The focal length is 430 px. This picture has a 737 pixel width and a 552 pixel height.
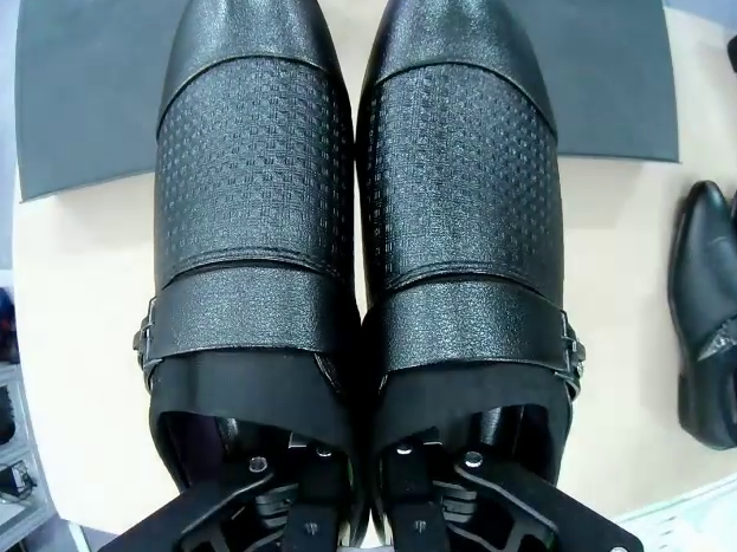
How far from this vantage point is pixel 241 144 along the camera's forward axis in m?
0.118

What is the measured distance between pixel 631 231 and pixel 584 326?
0.354 feet

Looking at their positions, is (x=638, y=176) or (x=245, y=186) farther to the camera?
(x=638, y=176)

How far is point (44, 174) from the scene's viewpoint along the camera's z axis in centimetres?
31.0

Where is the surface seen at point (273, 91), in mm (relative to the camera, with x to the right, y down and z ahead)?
(-29, -57, 121)

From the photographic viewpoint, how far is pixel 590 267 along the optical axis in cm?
36.6

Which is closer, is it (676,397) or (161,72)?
(161,72)

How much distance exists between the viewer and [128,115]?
299 millimetres

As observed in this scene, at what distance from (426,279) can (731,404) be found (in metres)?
0.390

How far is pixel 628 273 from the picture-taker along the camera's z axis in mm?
365

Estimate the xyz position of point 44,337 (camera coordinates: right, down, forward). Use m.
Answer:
(-0.364, 0.064, 0.378)

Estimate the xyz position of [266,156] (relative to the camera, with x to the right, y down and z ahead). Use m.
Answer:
(-0.029, -0.035, 0.118)

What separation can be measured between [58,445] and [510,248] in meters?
0.521

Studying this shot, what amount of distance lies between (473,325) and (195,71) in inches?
4.61

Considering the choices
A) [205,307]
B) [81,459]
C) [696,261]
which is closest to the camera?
[205,307]

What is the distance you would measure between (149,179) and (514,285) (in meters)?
0.380

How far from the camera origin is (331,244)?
0.123 m

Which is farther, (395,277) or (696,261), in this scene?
(696,261)

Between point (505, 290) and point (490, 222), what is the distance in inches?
0.78

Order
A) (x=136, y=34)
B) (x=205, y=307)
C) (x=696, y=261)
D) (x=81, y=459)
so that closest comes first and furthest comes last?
(x=205, y=307) → (x=136, y=34) → (x=696, y=261) → (x=81, y=459)

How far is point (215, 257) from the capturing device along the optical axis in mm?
112

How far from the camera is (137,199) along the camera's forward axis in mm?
377

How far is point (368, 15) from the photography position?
370 mm
